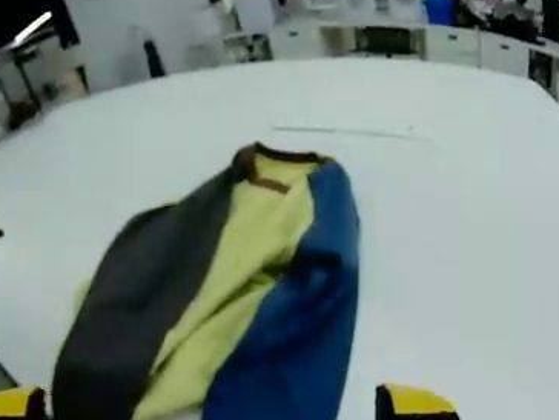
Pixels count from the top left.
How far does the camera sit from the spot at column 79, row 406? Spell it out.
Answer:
Twenty centimetres
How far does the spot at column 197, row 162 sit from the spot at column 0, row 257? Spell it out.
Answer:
Forty-one centimetres
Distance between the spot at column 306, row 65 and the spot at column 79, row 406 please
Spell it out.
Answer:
One hundred eight centimetres
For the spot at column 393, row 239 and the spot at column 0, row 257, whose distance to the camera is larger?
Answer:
The spot at column 0, row 257
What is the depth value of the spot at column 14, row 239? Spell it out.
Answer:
Forty-seven centimetres
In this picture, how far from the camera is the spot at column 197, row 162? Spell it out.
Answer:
Fifty-five centimetres
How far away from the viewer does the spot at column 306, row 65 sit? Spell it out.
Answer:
One hundred two centimetres
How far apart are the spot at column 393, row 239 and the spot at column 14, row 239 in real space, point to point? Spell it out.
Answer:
Sixty-four centimetres
